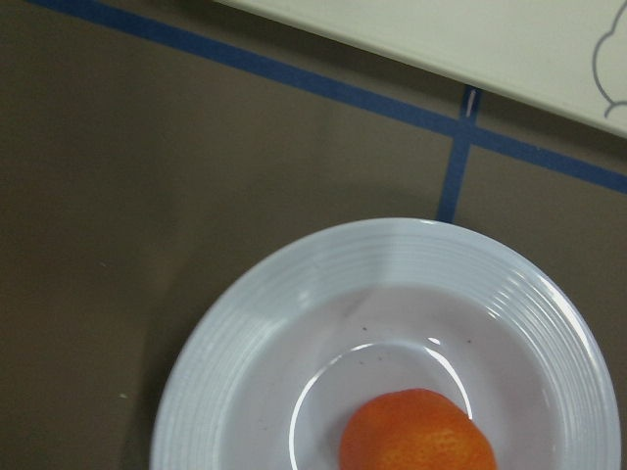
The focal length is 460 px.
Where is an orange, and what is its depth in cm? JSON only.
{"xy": [408, 430], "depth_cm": 19.0}
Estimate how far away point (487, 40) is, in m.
0.242
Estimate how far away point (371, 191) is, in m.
0.235
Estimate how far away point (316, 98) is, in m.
0.231
